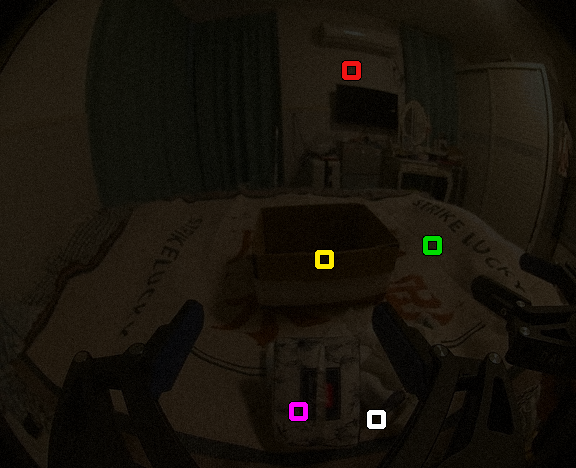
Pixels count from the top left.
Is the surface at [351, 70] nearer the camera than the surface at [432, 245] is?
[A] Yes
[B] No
[B]
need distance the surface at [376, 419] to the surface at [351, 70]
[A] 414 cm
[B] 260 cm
[B]
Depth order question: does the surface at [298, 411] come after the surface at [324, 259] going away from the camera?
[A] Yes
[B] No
[B]
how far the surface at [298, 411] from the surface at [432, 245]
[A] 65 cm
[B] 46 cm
[B]
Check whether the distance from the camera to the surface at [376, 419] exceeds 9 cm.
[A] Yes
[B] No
[A]
